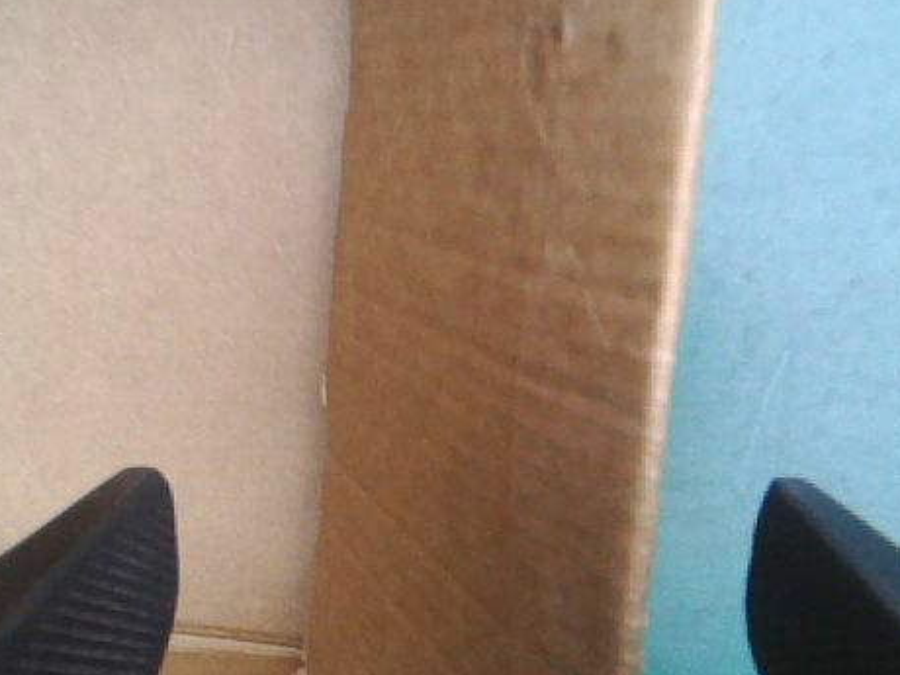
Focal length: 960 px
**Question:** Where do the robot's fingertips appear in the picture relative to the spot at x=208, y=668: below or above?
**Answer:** above

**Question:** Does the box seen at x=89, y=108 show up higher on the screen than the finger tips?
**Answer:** yes

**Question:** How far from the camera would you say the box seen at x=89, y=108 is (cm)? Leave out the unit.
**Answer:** 20.8

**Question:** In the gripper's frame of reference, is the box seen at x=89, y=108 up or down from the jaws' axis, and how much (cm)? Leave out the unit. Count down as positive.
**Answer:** -3.6

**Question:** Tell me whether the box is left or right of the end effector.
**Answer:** left

